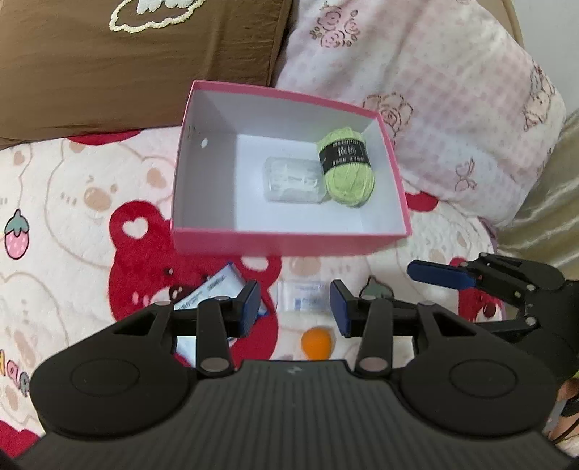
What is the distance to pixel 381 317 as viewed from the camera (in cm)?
8.4

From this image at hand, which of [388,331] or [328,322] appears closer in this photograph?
[388,331]

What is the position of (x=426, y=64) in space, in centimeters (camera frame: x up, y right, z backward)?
(24.7, 20.7, -33.0)

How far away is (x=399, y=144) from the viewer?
1.440 feet

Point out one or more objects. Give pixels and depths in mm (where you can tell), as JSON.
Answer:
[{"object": "bedspread", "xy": [72, 203], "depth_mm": 296}, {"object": "box", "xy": [290, 246]}, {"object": "yarn", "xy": [349, 177], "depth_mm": 375}]

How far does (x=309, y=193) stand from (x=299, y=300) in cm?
15.3

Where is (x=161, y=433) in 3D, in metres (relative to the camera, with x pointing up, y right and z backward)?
(-0.042, -0.026, -0.037)

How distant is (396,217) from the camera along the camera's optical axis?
1.147ft

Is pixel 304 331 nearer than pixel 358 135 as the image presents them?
Yes

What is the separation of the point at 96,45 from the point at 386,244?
1.671 ft

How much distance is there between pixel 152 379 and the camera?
0.051m

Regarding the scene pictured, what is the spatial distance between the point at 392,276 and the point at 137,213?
1.295ft

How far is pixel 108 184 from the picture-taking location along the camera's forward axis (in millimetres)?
321

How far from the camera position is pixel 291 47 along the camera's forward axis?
0.354 m

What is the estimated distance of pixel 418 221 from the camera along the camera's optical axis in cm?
46.7

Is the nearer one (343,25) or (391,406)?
(391,406)

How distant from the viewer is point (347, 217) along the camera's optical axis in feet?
1.397

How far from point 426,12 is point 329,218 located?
35.9 centimetres
